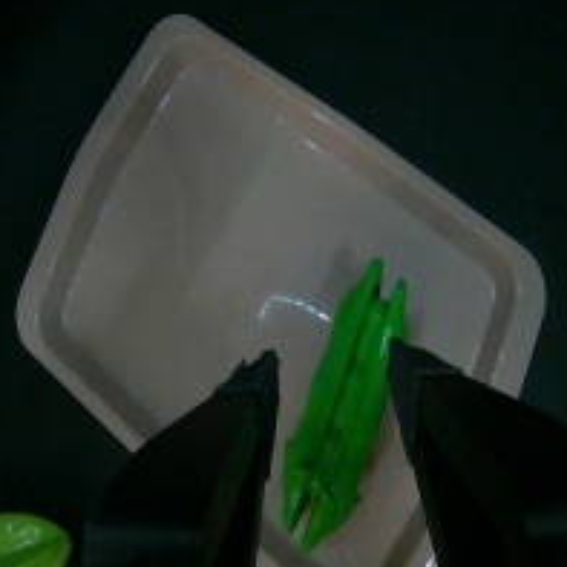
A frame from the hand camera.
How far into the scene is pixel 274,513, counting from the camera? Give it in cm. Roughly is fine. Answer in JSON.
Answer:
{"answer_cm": 20}
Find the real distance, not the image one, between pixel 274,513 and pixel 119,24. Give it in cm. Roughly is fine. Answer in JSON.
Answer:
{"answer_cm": 22}
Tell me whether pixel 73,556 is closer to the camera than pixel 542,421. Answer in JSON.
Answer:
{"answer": false}
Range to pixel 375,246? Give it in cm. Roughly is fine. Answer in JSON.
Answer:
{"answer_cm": 21}
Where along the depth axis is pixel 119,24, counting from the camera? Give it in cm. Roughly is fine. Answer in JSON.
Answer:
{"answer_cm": 27}
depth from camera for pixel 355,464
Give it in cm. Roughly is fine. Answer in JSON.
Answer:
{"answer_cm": 18}
